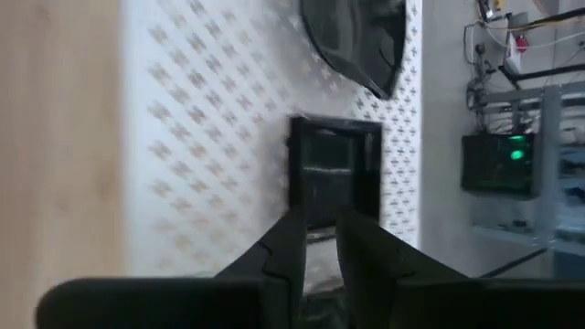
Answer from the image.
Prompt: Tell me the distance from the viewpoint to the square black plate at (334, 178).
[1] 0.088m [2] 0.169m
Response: [2] 0.169m

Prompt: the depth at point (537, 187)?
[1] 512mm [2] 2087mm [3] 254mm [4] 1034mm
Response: [2] 2087mm

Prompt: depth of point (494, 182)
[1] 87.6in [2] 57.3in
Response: [1] 87.6in

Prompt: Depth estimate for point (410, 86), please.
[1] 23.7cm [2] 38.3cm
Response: [1] 23.7cm

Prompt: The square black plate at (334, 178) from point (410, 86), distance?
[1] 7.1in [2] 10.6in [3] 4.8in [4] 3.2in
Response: [3] 4.8in

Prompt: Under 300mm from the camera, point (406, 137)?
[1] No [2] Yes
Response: [2] Yes

